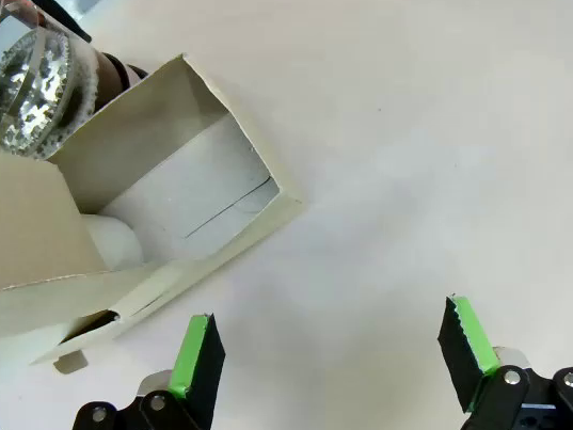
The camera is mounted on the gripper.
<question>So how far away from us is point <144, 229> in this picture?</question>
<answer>262 mm, roughly.</answer>
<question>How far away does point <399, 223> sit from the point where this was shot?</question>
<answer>It's roughly 231 mm from the lens.</answer>
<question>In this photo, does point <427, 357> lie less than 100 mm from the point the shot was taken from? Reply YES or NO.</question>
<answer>NO</answer>
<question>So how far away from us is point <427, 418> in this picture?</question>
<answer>That's 217 mm.</answer>
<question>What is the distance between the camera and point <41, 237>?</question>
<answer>Roughly 132 mm from the viewpoint.</answer>
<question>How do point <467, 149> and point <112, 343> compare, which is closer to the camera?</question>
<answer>Point <467, 149>, by the look of it.</answer>
